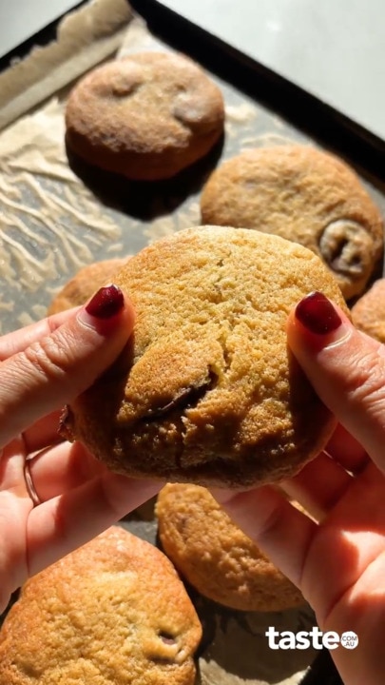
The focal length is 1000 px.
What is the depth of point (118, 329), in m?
0.296
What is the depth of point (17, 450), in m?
0.399
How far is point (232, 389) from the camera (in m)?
0.292
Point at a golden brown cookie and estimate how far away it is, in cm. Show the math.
Position in the image: (210, 363)
Endpoints: (164, 478), (259, 232)
Size in pixels = √((259 − 164)² + (478 − 232)²) = 264 px
True size ≈ 7.8 cm
Depth = focal length × true size ÷ size in pixels = 1000 × 7.8 ÷ 264 = 29.5 cm
